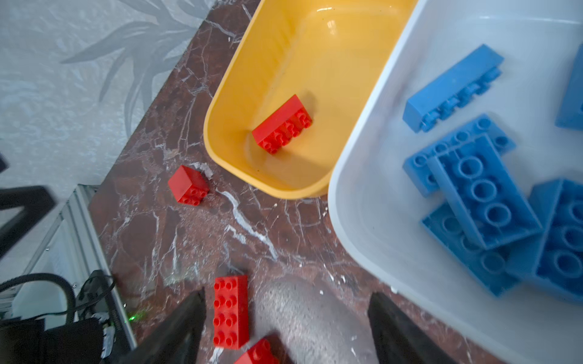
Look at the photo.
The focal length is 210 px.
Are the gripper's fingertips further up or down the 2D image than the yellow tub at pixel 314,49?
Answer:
down
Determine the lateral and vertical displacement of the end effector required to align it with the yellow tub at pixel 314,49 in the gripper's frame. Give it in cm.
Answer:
4.3cm right, 11.2cm up
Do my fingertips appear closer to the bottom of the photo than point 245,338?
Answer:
no
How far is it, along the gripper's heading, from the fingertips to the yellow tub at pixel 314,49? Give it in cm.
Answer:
24.3cm
